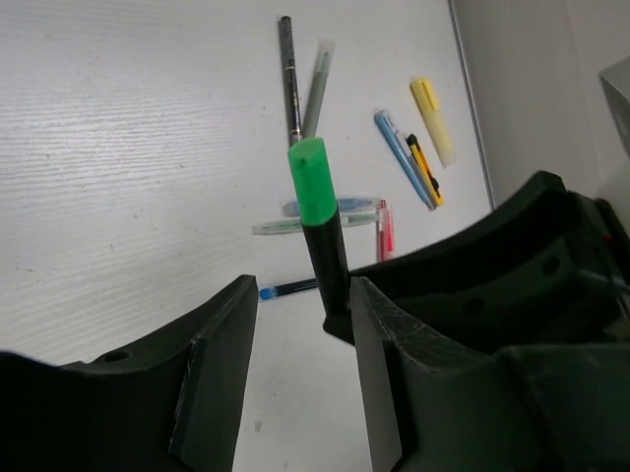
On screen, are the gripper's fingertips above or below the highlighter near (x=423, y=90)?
below
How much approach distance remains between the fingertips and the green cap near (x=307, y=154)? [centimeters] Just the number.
4.5
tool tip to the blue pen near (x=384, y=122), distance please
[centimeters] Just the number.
32.2
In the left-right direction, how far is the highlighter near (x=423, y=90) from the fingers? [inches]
right 5.5
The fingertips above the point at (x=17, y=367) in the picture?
yes
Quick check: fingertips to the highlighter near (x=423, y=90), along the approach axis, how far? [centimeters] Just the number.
36.3
